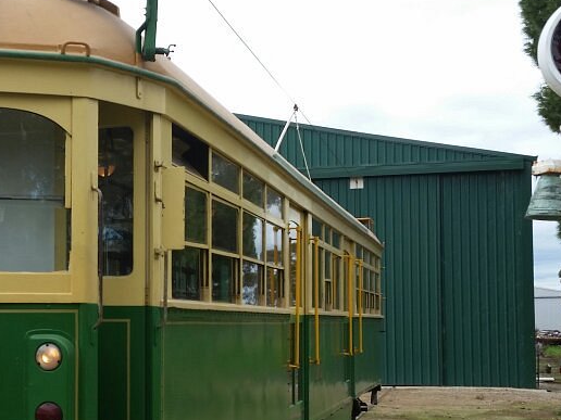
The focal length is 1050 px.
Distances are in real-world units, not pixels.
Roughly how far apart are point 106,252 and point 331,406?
5816 millimetres

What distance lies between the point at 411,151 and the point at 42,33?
18.6 m

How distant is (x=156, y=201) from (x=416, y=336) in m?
18.0

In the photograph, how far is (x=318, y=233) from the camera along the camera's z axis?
31.0ft

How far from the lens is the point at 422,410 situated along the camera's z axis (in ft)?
60.3

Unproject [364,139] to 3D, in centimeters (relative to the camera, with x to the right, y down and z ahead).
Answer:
(176, -149, 2298)

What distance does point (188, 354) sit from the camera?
5.21 metres

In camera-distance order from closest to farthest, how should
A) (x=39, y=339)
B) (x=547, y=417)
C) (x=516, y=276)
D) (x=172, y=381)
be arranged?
(x=39, y=339) < (x=172, y=381) < (x=547, y=417) < (x=516, y=276)

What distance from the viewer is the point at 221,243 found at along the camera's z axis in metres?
5.87

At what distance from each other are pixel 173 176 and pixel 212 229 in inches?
34.8

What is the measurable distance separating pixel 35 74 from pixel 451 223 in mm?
18472

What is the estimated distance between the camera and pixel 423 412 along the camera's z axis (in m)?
18.0

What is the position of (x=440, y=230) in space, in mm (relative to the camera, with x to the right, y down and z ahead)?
(3268, 445, 22273)

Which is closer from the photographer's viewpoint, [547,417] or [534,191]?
[534,191]

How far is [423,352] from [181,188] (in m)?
17.9

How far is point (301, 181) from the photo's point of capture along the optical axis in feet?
27.7

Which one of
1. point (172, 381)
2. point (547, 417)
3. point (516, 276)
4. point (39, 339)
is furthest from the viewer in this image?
point (516, 276)

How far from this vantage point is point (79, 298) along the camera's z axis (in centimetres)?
426

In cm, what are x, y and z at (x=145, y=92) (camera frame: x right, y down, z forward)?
(-61, -53, 475)

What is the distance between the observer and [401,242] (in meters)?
22.5

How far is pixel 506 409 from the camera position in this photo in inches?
737

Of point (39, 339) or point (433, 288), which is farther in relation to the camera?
point (433, 288)
